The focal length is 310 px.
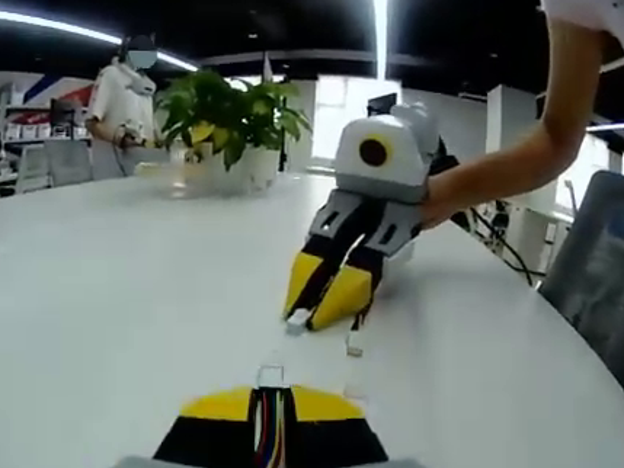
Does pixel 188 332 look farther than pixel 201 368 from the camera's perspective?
Yes

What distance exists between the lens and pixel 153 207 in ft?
1.716

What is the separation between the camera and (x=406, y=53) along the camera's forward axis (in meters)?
4.226

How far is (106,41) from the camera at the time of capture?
3.464 m

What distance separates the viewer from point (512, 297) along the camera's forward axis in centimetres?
26.4

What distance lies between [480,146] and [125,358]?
20.682 ft

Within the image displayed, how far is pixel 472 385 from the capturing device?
138 millimetres

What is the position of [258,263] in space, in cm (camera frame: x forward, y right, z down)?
(29.3, -5.2, 2.9)

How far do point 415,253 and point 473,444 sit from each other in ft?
0.986

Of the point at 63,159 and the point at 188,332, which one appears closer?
the point at 188,332

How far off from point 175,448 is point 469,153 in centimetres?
620.8

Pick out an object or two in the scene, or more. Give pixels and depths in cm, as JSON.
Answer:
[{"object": "wide white worktop", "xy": [29, 320], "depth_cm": 13.0}, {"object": "small white JST connector", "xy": [272, 374], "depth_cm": 12.5}, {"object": "potted plant", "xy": [227, 124], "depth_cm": 63.2}]

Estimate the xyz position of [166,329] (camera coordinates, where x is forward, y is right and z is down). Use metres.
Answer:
(0.163, -0.086, 0.057)

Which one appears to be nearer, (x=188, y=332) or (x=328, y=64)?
(x=188, y=332)

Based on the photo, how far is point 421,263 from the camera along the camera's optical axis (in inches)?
13.49

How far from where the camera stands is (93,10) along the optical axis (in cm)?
256.3

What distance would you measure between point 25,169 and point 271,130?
258.3 cm

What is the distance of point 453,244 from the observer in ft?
1.494
